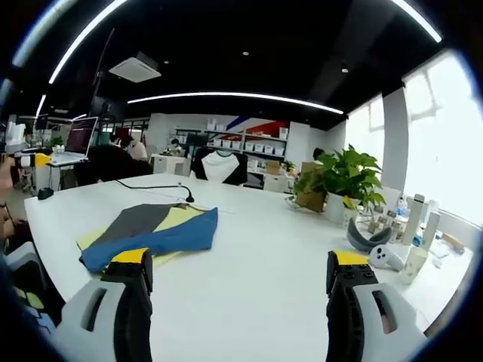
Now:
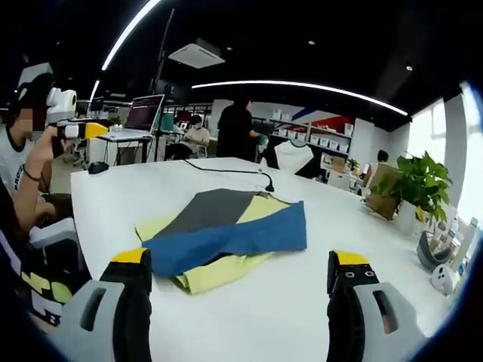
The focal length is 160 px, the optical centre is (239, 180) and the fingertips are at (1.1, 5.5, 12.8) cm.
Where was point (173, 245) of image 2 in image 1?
[100, 253]
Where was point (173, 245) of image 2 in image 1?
[101, 252]
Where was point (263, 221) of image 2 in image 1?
[176, 228]
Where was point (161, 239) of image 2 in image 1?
[94, 248]
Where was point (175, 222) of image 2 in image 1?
[105, 234]
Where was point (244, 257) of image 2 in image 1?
[153, 258]
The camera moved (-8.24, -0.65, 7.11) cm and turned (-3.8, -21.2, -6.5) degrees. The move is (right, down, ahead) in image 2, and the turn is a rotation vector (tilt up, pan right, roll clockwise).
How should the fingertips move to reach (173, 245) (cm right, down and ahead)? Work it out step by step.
Match in image 1: (100, 253)
Lens distortion: too large to triangulate
Depth ≈ 21.0 cm
Right of the camera ≈ -10.0 cm
Down from the camera ≈ 9.9 cm
Offset = (right, down, depth) - fingertips = (-10.0, 9.9, 21.0) - (1.1, 5.5, 12.8) = (-11.1, 4.4, 8.2) cm
Between the fingers? no
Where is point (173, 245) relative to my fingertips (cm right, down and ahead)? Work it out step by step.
Match in image 1: (101, 252)
Lens distortion: too large to triangulate
Depth ≈ 21.2 cm
Right of the camera ≈ -10.0 cm
Down from the camera ≈ 9.9 cm
Offset = (right, down, depth) - fingertips = (-10.0, 9.9, 21.2) - (1.1, 5.5, 12.8) = (-11.1, 4.4, 8.4) cm
Between the fingers? no
